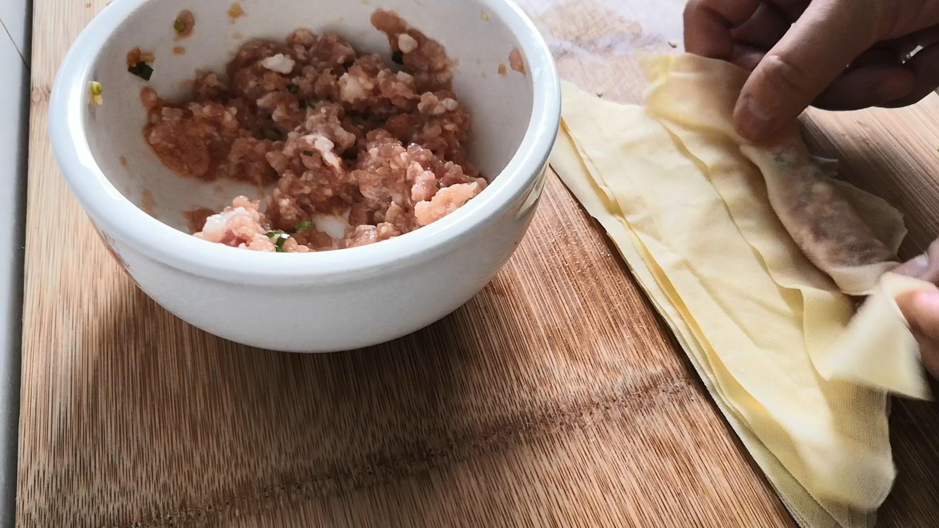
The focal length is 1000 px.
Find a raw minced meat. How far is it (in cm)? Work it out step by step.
Location: (324, 140)
Endpoints: (149, 143), (468, 137)
Apparent span = √((468 − 149)² + (143 − 137)²) = 319 px
Real span ≈ 9.8 cm
Depth = focal length × real span ÷ apparent span = 1000 × 9.8 ÷ 319 = 30.7 cm
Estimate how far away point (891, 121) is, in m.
0.358
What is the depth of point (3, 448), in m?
0.272
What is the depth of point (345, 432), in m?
0.276
